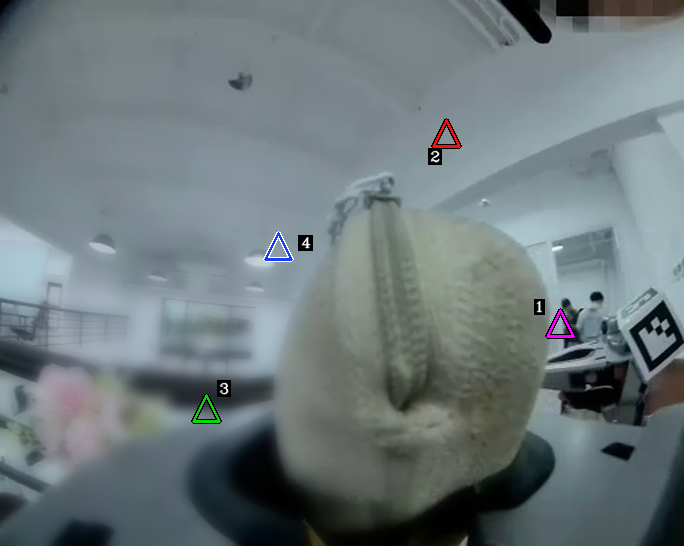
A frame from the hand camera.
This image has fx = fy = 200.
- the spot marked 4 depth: 4.84 m
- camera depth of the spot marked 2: 1.54 m
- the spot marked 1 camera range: 1.64 m
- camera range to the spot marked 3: 0.35 m
